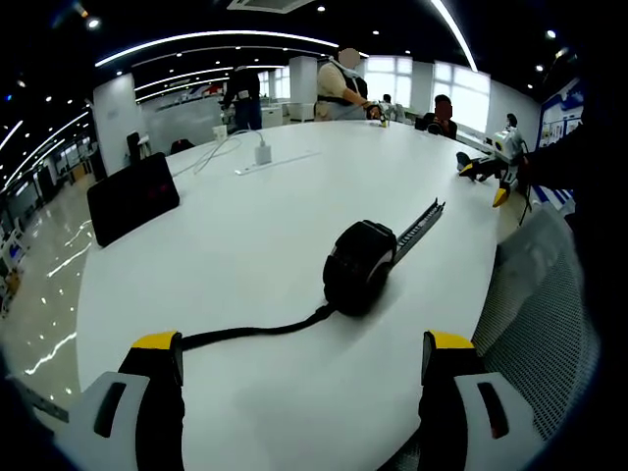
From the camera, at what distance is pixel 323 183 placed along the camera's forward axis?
46.5 centimetres

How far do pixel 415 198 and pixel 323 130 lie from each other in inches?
30.86

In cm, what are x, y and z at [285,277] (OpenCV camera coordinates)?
(-3.0, 4.7, 25.3)

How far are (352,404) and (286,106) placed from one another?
242.71 inches

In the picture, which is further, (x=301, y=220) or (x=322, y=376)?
(x=301, y=220)

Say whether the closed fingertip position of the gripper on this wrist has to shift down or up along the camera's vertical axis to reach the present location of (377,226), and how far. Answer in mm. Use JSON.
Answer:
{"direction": "up", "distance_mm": 71}

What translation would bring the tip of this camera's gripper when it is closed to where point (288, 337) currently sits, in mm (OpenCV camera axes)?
(-24, 40, 76)

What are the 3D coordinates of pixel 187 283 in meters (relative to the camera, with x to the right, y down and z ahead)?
(-0.161, 0.059, 0.238)

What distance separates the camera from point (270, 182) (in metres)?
0.471

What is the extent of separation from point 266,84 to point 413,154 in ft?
22.386

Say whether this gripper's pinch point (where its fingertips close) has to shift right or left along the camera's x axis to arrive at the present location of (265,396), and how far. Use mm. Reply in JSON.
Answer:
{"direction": "left", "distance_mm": 42}

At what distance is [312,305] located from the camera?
0.724ft

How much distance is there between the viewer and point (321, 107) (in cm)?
142.3

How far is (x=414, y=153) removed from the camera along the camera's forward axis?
0.749 m

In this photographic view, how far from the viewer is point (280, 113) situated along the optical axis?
125.04 inches

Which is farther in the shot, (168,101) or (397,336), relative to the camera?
(168,101)

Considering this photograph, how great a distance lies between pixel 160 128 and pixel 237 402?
1234mm

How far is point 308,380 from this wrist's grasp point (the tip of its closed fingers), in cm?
8.1

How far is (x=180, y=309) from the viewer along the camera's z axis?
0.206m

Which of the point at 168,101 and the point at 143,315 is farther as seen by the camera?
the point at 168,101

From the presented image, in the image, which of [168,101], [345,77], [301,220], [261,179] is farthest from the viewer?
[168,101]

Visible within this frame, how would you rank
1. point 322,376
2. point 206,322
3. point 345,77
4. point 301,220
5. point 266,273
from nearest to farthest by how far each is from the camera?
point 322,376, point 206,322, point 266,273, point 301,220, point 345,77

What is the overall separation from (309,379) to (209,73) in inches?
270.75

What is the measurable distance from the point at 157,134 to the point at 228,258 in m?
1.049

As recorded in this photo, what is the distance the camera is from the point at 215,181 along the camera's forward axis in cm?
49.2

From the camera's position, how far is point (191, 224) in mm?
342

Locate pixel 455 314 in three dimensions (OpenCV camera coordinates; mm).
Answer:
(190, 98, 206)
